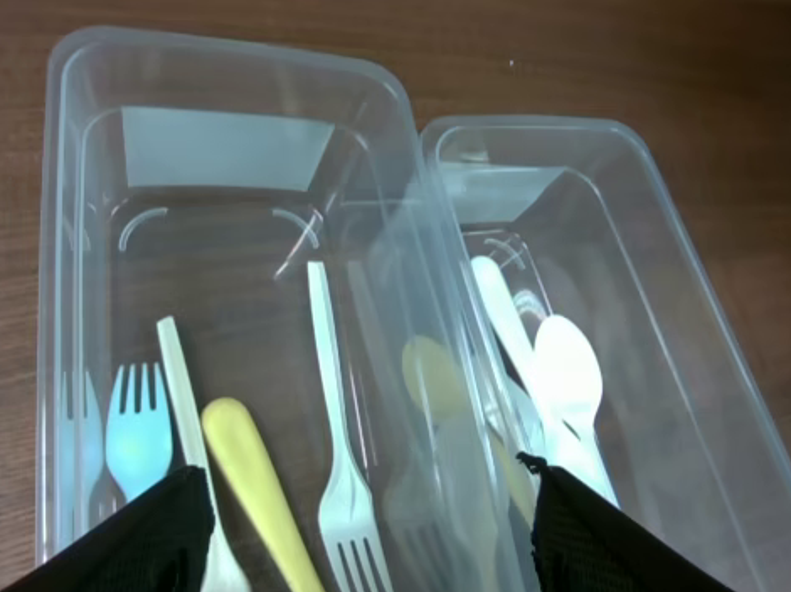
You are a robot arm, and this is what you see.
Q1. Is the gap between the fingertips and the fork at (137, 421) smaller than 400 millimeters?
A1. Yes

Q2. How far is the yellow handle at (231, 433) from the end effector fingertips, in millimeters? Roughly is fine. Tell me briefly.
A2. Looks like 164 millimeters.

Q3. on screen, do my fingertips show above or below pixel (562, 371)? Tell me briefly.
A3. In the shot, the fingertips are below pixel (562, 371).

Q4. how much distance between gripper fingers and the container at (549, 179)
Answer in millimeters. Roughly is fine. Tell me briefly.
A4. roughly 247 millimeters

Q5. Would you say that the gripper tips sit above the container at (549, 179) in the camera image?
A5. No.

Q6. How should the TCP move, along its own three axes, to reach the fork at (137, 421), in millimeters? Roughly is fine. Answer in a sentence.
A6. Go 102 millimeters left, 78 millimeters down and 116 millimeters forward.

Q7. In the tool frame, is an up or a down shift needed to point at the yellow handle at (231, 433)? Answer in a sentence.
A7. It's down in the gripper's frame.

